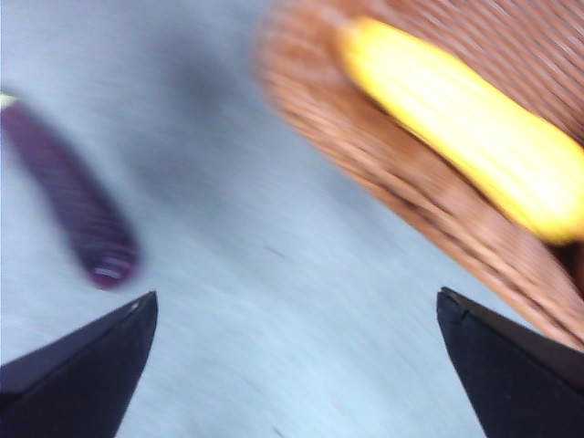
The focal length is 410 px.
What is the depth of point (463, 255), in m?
0.206
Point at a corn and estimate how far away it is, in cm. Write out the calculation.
Position in the image: (465, 128)
Edge pixels: (443, 157), (494, 87)
Size in the image = √((494 - 443)² + (157 - 87)²) = 87 px
True size ≈ 4.6 cm
Depth = focal length · true size / size in the image = 410 · 4.6 / 87 = 21.7 cm
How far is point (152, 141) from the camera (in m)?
0.311
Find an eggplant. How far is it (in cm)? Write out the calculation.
Position in the image: (78, 210)
Edge pixels: (48, 202), (91, 175)
Size in the image = √((91 - 48)² + (202 - 175)²) = 51 px
True size ≈ 3.3 cm
Depth = focal length · true size / size in the image = 410 · 3.3 / 51 = 26.5 cm
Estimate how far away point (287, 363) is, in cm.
29.2
